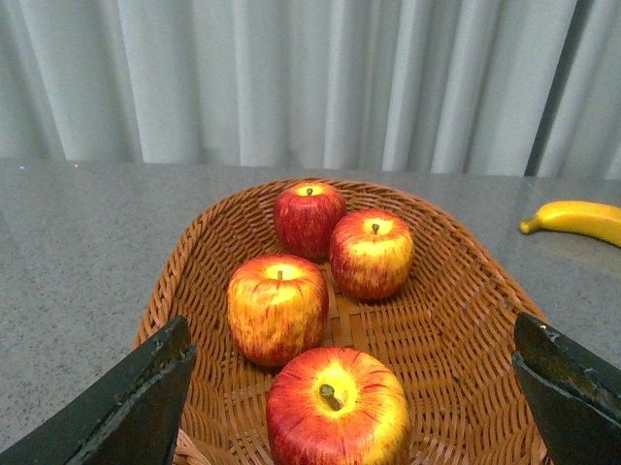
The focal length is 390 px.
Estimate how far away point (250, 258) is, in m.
0.379
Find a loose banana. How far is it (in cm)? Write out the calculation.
Position in the image: (577, 218)
Endpoints: (570, 233), (575, 200)
Span in pixels = √((575 - 570)² + (233 - 200)²) = 33 px
True span ≈ 4.1 cm
Depth = focal length · true span / span in pixels = 390 · 4.1 / 33 = 48.5 cm
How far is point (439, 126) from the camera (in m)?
0.629
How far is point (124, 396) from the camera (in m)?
0.070
